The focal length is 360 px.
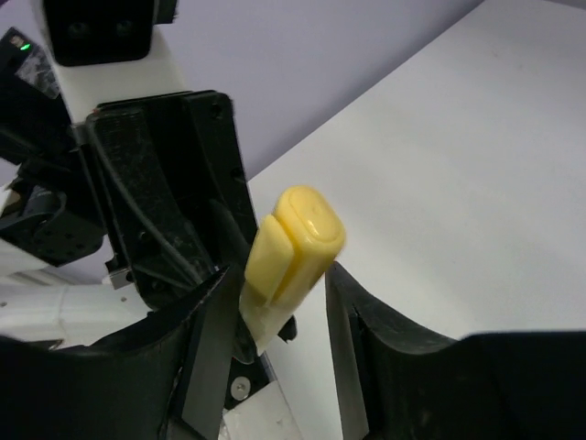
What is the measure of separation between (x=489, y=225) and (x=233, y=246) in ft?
1.263

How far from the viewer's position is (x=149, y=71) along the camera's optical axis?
168mm

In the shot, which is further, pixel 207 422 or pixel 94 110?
pixel 94 110

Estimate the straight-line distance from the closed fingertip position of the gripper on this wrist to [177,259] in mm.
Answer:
46

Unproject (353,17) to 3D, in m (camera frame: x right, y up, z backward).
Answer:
(0.097, 0.336, -0.590)

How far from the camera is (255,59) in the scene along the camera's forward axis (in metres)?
0.570

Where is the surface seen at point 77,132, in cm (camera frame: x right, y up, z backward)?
(-9.4, 3.9, -15.5)

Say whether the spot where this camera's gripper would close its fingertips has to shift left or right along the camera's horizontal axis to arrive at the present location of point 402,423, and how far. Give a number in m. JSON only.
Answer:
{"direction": "right", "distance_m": 0.020}

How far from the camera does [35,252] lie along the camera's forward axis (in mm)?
278

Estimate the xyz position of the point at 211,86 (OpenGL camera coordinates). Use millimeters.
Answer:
(-132, 215, -570)

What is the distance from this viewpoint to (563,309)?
365 mm

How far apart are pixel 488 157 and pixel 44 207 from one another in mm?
508

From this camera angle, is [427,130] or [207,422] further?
[427,130]

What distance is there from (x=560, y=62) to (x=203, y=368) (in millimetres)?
653

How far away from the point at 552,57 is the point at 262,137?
472 millimetres

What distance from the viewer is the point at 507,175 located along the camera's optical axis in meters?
0.466

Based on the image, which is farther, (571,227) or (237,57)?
(237,57)

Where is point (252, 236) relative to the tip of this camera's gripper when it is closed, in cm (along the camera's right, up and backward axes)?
(-1.5, 1.3, -2.3)

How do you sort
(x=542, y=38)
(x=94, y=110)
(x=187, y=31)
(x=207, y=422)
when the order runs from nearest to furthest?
(x=207, y=422)
(x=94, y=110)
(x=187, y=31)
(x=542, y=38)

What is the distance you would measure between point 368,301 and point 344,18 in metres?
0.605

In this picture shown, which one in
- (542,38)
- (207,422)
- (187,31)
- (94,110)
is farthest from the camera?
(542,38)

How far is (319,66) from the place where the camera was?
0.622 meters

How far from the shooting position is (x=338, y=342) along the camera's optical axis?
0.310 feet

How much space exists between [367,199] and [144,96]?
41.7 centimetres

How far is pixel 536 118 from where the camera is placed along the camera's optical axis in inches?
19.29

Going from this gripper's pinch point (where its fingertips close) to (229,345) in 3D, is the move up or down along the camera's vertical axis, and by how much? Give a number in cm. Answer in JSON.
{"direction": "down", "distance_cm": 2.0}

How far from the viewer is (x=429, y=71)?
0.625 metres
